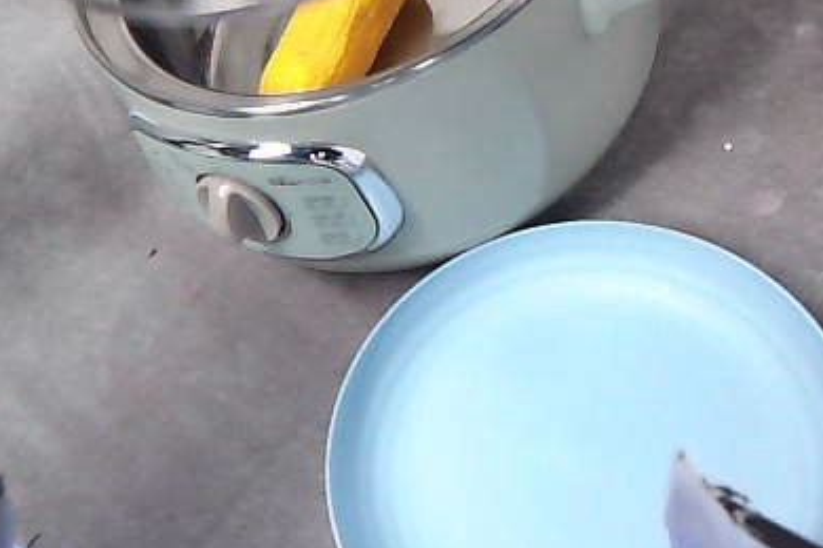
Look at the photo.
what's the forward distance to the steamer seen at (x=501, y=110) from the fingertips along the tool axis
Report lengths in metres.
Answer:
0.243 metres.
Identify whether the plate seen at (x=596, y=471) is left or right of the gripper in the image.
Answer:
Right.
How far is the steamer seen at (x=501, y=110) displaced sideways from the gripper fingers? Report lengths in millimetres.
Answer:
58 millimetres to the right.
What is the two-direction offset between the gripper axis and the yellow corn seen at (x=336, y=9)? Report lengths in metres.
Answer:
0.004 metres to the left, 0.047 metres up.
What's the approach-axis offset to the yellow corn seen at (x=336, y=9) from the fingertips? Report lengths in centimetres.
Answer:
32.9 centimetres.
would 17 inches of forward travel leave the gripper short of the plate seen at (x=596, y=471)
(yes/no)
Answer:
No.
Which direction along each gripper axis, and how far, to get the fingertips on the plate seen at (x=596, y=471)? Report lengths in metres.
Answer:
0.098 metres to the right, 0.119 metres down, 0.211 metres forward.
